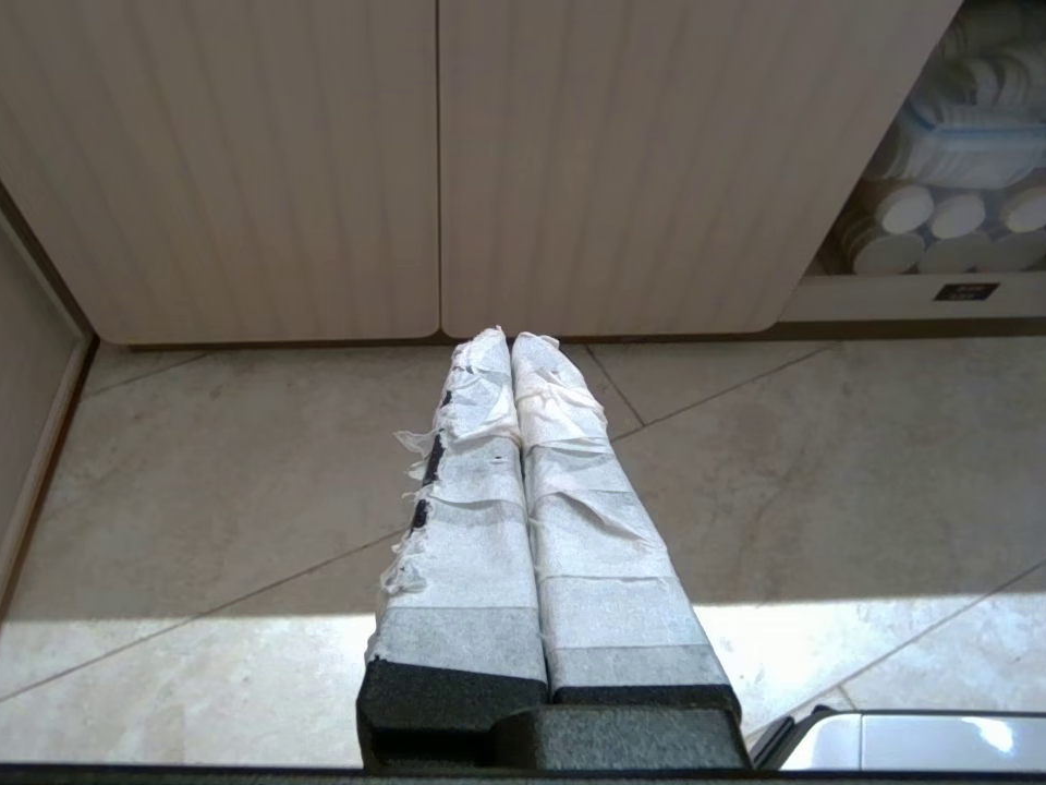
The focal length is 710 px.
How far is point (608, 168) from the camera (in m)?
0.698
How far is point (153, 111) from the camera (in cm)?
63.6
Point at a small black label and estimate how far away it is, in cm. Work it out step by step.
Position in the image: (959, 292)
Endpoints: (938, 292), (993, 292)
Size in pixels = 993 - 938 = 55 px
Physical size: about 7.1 cm
Distance from the camera = focal length * physical size / size in pixels = 710 * 7.1 / 55 = 91.7 cm
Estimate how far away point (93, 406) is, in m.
0.919
